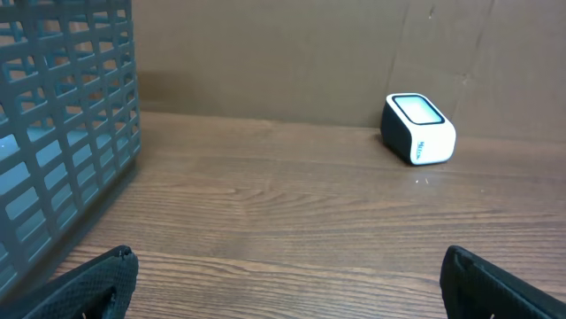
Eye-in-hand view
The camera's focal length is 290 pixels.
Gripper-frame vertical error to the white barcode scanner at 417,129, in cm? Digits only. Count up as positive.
-8.4
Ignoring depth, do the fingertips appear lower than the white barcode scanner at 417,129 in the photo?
yes
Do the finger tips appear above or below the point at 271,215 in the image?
below
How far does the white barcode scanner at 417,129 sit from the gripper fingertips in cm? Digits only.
42.7
